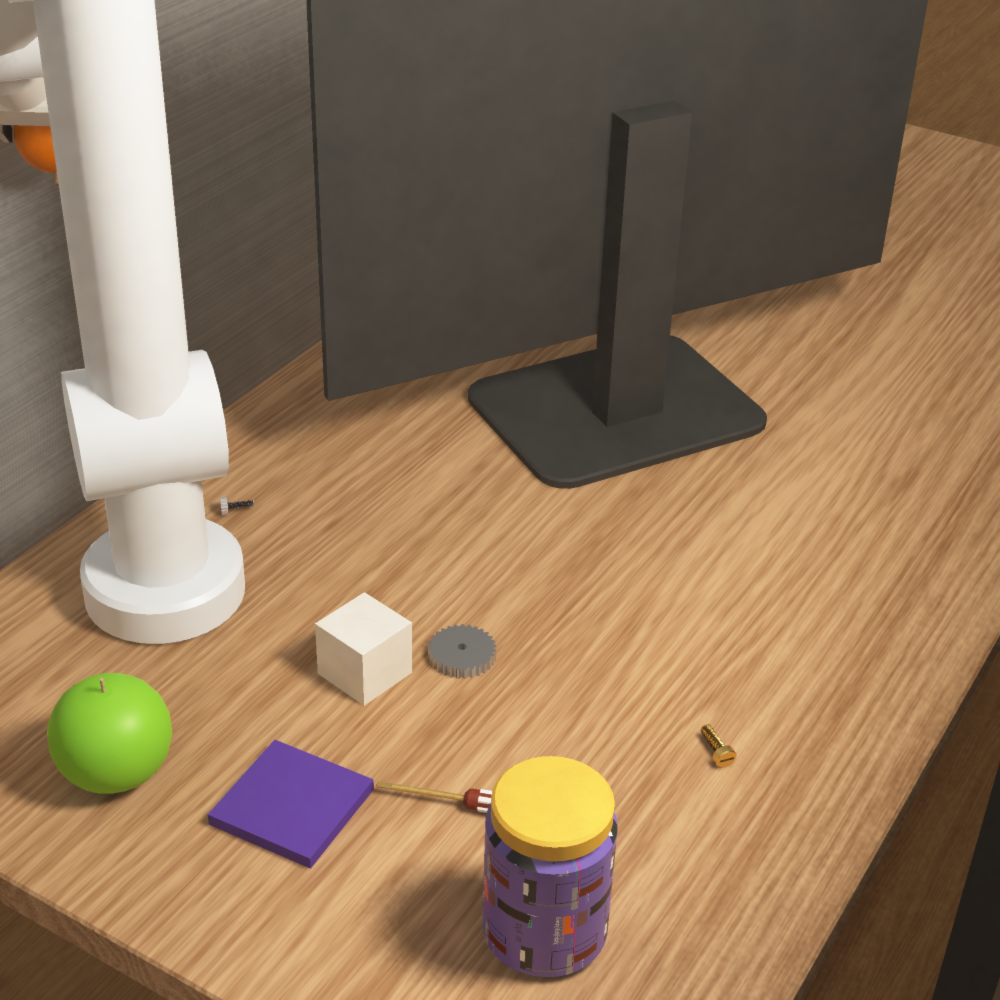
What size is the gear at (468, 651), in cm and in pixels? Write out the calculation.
True size ≈ 4.7 cm
Edges: (428, 651), (495, 651)
Size in pixels = 495 - 428 = 67 px
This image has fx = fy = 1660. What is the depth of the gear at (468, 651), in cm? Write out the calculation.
Distance = focal length · true size / size in pixels = 1660 · 4.7 / 67 = 116.4 cm
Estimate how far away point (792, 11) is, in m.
1.277
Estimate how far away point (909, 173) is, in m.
1.828
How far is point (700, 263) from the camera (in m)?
1.375
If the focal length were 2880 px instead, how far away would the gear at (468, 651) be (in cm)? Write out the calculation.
Distance = focal length · true size / size in pixels = 2880 · 4.7 / 67 = 202.0 cm
